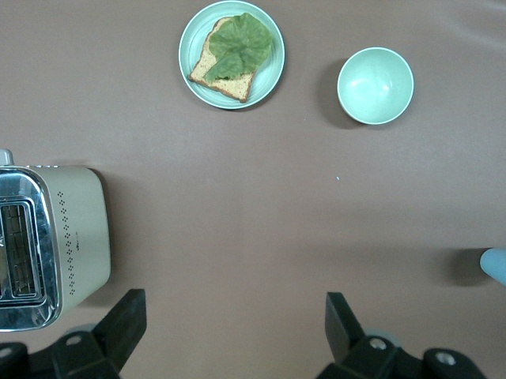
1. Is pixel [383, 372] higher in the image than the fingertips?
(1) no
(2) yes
(1)
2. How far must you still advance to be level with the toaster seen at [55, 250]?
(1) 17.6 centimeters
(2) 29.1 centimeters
(2)
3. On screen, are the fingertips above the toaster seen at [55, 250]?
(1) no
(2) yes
(1)
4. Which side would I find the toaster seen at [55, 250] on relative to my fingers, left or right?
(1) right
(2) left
(2)
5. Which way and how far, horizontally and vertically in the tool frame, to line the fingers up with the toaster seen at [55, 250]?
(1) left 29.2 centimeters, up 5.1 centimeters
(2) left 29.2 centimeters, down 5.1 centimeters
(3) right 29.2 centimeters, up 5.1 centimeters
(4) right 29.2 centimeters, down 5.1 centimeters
(2)
